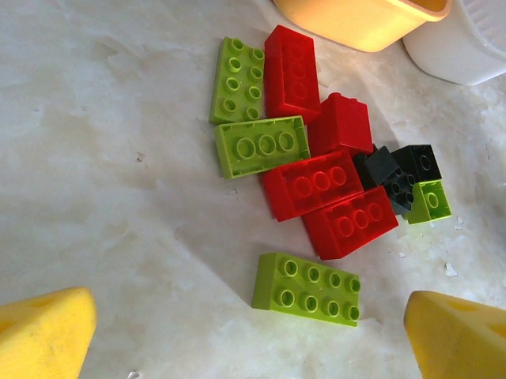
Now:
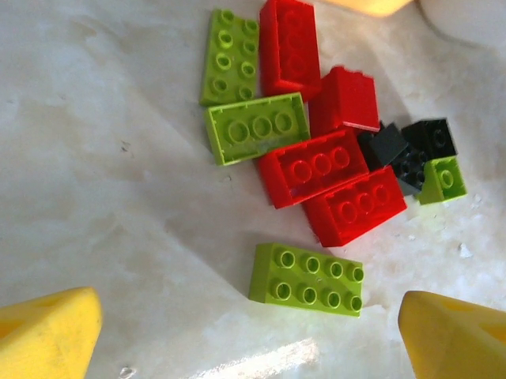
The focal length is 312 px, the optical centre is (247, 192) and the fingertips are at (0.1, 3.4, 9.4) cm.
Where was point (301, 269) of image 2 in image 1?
[303, 278]
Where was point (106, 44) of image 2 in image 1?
[126, 63]
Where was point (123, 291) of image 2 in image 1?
[133, 295]
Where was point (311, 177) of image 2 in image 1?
[312, 192]
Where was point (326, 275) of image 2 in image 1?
[326, 285]
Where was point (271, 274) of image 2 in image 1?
[275, 282]
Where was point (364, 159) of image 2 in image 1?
[359, 178]
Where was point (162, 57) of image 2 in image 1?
[176, 78]
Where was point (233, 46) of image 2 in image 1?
[242, 71]
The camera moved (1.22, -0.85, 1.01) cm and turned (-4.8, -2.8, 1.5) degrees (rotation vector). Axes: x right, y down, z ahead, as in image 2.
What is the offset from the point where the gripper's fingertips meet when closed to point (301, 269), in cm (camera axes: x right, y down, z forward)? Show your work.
Same point in image 1: (303, 278)
Lens distortion: small
Corrected for the turn = (303, 278) rotated by (4.8, 2.8, -1.5) degrees = (320, 249)
Disparity in y = 249 - 269 = -20 px
Pixels from centre = 249 - 192 = 57 px
Depth = (focal length * move down - pixels from centre * move ahead) / disparity = (312 * (-0.85) - 57 * 1.01) / (-20) = (-265.2 - 57.57) / (-20) = -322.77 / (-20) = 16.1 cm
Right of the camera = (x - centre x) * depth / focal length = (301 - 247) * 16.1 / 312 = 2.8 cm
Down from the camera = (y - centre y) * depth / focal length = (269 - 192) * 16.1 / 312 = 4.0 cm
From the fingertips = (right, down, depth) - fingertips = (2.8, 4.0, 16.1) - (0.1, 3.4, 9.4) = (2.7, 0.6, 6.7) cm
Between the fingers? no
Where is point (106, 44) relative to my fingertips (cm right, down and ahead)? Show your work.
Same point in image 1: (126, 63)
Lens distortion: small
Corrected for the turn = (126, 63) rotated by (4.8, 2.8, -1.5) degrees = (135, 37)
Disparity in x = 135 - 106 = 29 px
Pixels from centre = 135 - 247 = -112 px
Depth = (focal length * move right - pixels from centre * move ahead) / disparity = (312 * 1.22 - (-112) * 1.01) / 29 = (380.64 - (-113.12)) / 29 = 493.76 / 29 = 17.0 cm
Right of the camera ≈ -7.8 cm
Down from the camera ≈ -8.2 cm
From the fingertips = (right, down, depth) - fingertips = (-7.8, -8.2, 17.0) - (0.1, 3.4, 9.4) = (-7.9, -11.6, 7.6) cm
Between the fingers? no
